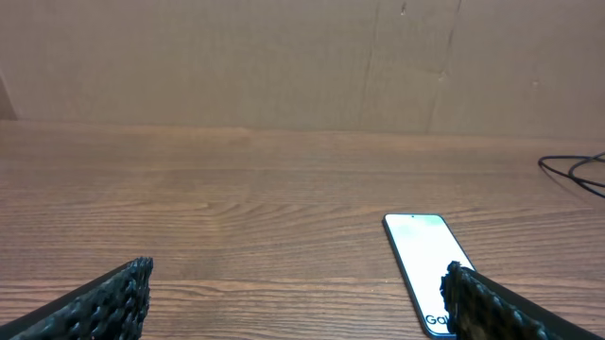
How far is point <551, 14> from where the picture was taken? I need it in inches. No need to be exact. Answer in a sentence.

The distance between the lens and point <551, 14> is 21 inches.

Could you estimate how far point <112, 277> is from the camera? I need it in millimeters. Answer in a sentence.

Measured from the camera, point <112, 277> is 76 millimeters away.

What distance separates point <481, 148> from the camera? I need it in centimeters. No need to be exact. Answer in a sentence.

From where the picture was taken, point <481, 148> is about 58 centimeters away.

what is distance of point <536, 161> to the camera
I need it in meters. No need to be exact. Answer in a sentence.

From the viewpoint of this photo, point <536, 161> is 0.55 meters away.

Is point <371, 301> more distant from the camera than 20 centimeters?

Yes

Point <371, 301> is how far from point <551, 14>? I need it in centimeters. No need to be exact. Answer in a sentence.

A string stretched from point <551, 14> to point <371, 301> would measure 60 centimeters.

